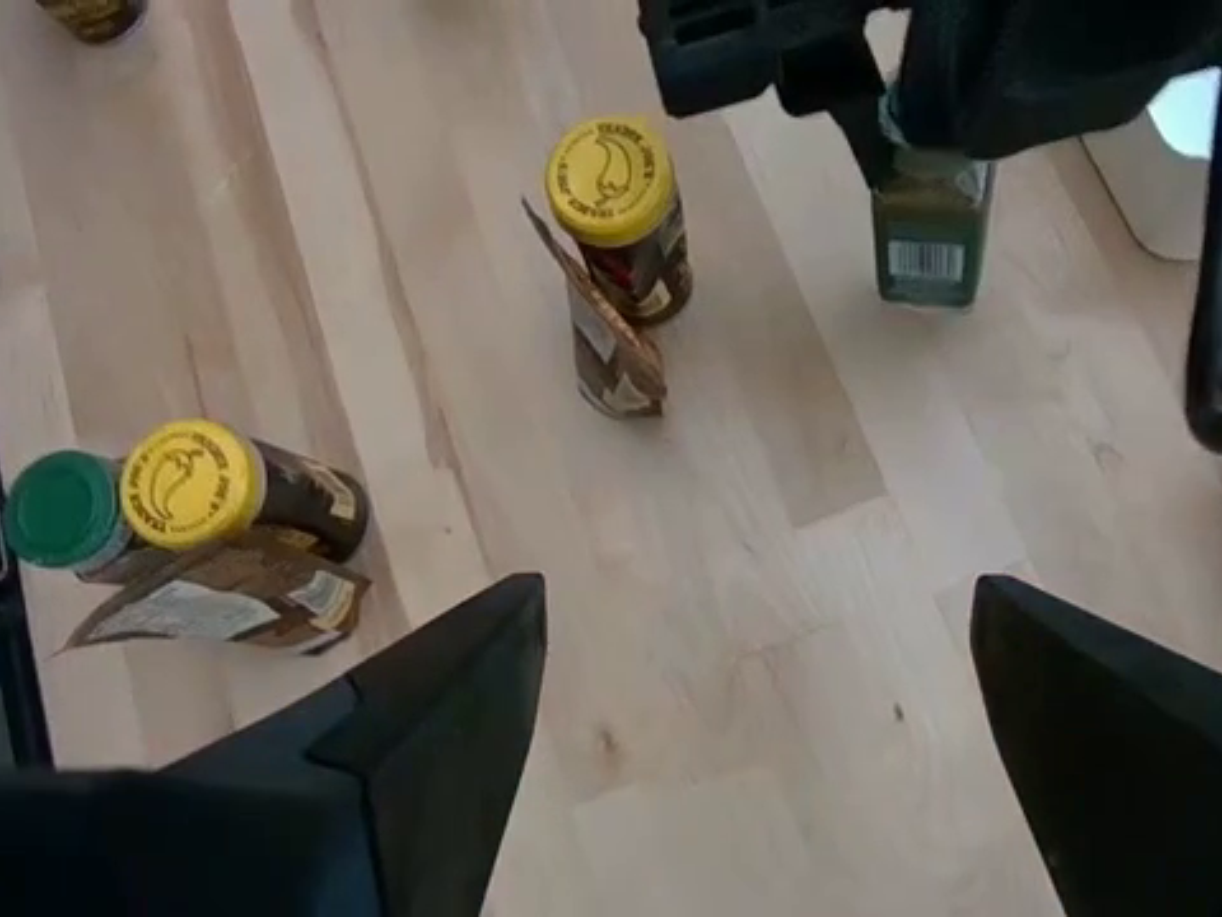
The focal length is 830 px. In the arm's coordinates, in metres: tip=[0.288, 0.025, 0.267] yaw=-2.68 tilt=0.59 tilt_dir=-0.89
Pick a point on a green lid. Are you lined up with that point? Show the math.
Green lid: at (62, 523)
Spot straight below the gripper: (792, 631)
Error right in the image ≈ -0.263 m
Error up in the image ≈ 0.037 m
Image right, in the arm's axes = (cos(yaw), sin(yaw)) = (cos(-2.68), sin(-2.68)) = (-0.895, -0.445)
Image up, in the arm's axes = (-sin(yaw), cos(yaw)) = (0.445, -0.895)
Move = error right × image right + error up × image up = -0.263 × (-0.895, -0.445) + 0.037 × (0.445, -0.895) = (0.252, 0.084) m
Target = tip + move = (0.288, 0.025) + (0.252, 0.084) = (0.540, 0.109) m
Length of the move = √(0.252² + 0.084²) = 0.266 m
Lined up (within 0.02 m)? 0.266 ≥ 0.02, so no
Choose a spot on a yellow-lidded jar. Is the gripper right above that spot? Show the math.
Yellow-lidded jar: at (612, 177)
Spot straight below the gripper: (792, 631)
Error right in the image ≈ -0.060 m
Error up in the image ≈ 0.164 m
Image right, in the arm's axes = (cos(yaw), sin(yaw)) = (cos(-2.68), sin(-2.68)) = (-0.895, -0.445)
Image up, in the arm's axes = (-sin(yaw), cos(yaw)) = (0.445, -0.895)
Move = error right × image right + error up × image up = -0.060 × (-0.895, -0.445) + 0.164 × (0.445, -0.895) = (0.127, -0.120) m
Target = tip + move = (0.288, 0.025) + (0.127, -0.120) = (0.415, -0.095) m
Length of the move = √(0.127² + (-0.120)²) = 0.175 m
Lined up (within 0.02 m)? 0.175 ≥ 0.02, so no
